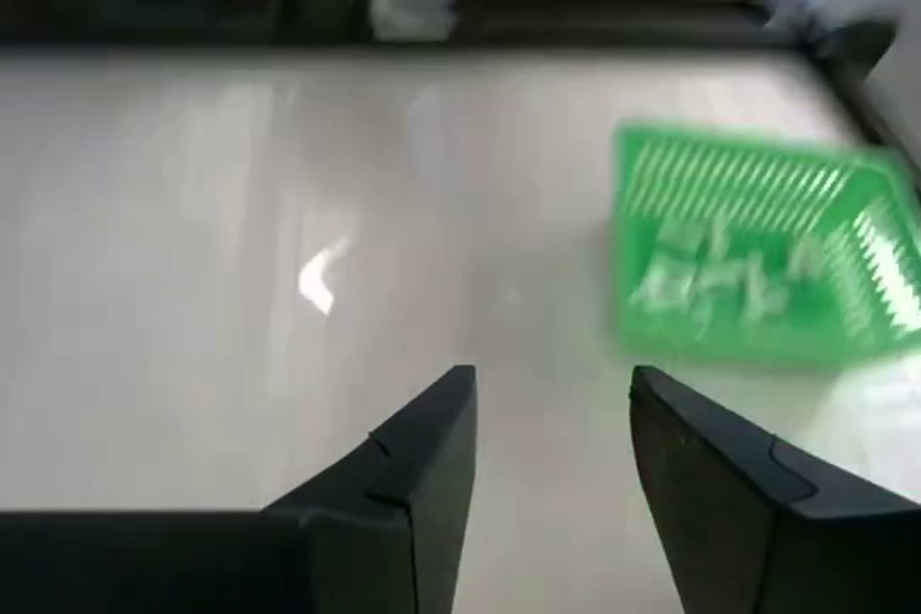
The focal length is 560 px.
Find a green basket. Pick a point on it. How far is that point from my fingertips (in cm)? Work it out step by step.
Where the fingertips would meet: at (567, 396), depth ≈ 10.9 cm
Green basket: at (780, 261), depth ≈ 31.3 cm
Ahead = object depth − fingertip depth = 31.3 − 10.9 = 20.4 cm
Right of the fingertips ≈ 14.0 cm
Down from the fingertips ≈ -4.1 cm
Total distance = √(ahead² + right² + down²) = √(20.4² + 14.0² + (-4.1)²) = 25.1 cm
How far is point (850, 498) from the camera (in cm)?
6.1
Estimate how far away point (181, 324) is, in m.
0.25
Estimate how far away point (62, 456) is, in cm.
21.6
